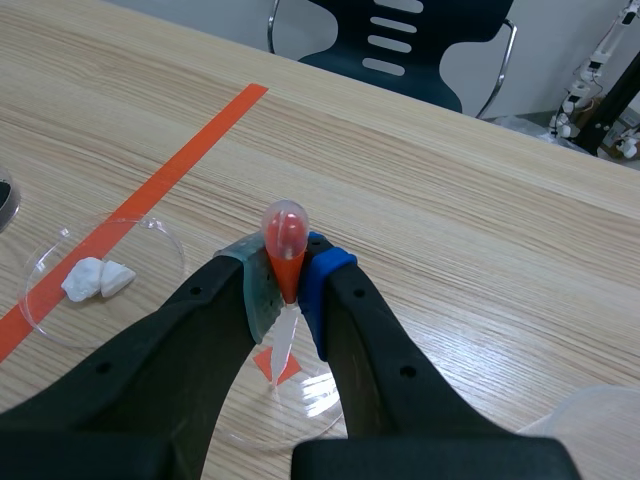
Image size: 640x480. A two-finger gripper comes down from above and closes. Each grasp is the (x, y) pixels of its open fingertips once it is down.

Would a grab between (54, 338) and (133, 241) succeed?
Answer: Yes

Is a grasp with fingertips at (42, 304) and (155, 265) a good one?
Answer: Yes

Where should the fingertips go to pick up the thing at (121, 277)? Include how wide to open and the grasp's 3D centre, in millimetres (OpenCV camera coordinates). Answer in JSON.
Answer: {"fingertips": [[52, 313], [147, 259]], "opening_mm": 58, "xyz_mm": [-134, 28, 233]}

